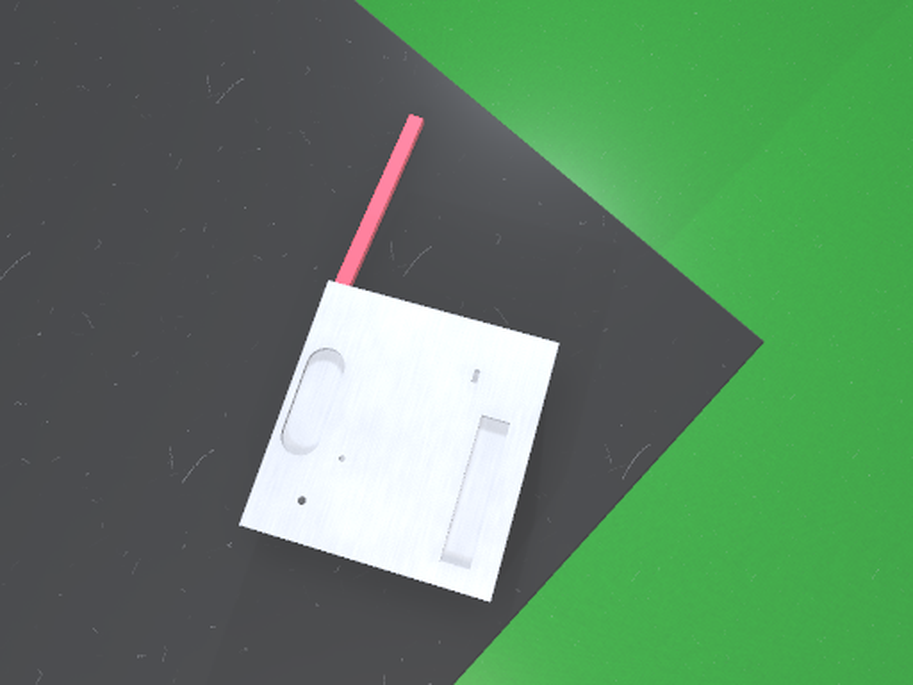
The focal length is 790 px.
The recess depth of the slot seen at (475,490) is 5 mm.
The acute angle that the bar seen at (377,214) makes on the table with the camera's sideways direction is 70 deg.
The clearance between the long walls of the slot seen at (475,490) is 24 mm.
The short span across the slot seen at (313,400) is 32 mm.
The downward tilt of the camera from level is 73 deg.
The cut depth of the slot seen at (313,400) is 5 mm.
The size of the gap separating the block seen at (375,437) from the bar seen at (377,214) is 6 mm.
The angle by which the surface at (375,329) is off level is 0 deg.
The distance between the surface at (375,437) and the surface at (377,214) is 234 mm.
